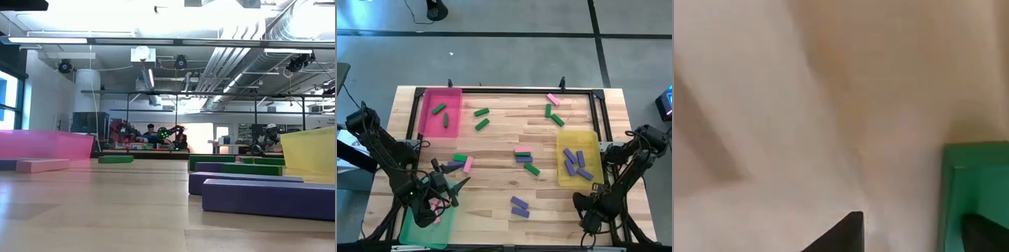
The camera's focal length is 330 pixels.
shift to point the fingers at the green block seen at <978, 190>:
right: 0.6in / up: 0.5in
